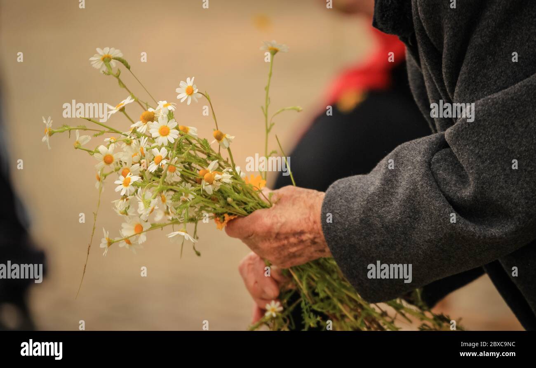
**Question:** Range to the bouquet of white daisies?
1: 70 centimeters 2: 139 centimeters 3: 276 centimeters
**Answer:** 1

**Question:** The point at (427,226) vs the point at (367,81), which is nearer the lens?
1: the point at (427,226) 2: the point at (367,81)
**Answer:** 1

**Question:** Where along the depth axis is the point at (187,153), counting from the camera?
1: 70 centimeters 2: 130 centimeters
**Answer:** 1

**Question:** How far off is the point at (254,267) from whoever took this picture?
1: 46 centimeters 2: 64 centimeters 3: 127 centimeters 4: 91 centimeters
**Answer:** 4

